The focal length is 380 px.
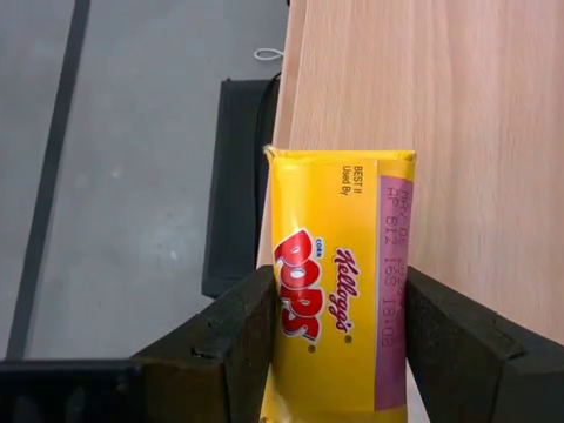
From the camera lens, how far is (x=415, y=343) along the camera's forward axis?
3.39 inches

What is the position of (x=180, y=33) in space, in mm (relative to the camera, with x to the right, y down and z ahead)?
(-363, -639, 1385)

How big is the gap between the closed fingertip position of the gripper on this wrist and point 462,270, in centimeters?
13.0

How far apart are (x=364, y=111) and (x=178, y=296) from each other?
1138mm

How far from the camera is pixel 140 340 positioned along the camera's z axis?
4.114 ft

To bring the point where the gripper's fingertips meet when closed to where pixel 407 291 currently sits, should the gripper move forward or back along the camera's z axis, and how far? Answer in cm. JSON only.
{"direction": "back", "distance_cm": 1.8}

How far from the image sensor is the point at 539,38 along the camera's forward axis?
0.709 ft

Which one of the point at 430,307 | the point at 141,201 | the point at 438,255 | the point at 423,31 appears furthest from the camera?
the point at 141,201

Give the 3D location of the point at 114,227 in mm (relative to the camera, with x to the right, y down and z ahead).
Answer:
(-572, 55, 1331)

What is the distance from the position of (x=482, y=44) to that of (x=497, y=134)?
5.8cm

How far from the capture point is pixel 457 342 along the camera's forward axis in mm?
68

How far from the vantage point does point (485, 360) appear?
5.9cm

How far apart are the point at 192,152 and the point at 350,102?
113.6 cm

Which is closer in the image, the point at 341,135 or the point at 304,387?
the point at 304,387

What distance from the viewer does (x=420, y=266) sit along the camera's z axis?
0.696 feet

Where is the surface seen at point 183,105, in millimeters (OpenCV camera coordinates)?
(-339, -369, 1342)

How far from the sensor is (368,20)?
24.2cm

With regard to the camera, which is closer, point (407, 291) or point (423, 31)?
point (407, 291)

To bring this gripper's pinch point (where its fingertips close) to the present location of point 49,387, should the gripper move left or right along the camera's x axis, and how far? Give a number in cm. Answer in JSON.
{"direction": "left", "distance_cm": 3.8}

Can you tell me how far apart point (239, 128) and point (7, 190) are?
1121 millimetres

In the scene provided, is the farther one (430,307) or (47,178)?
(47,178)

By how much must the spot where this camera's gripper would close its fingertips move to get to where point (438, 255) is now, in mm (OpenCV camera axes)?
(73, 5, 102)

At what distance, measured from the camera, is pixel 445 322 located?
0.072 metres

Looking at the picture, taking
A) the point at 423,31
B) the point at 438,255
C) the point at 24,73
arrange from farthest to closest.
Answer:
the point at 24,73 → the point at 423,31 → the point at 438,255

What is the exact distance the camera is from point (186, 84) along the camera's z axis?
4.435 ft

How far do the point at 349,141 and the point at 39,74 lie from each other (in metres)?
1.652

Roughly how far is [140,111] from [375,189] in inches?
56.36
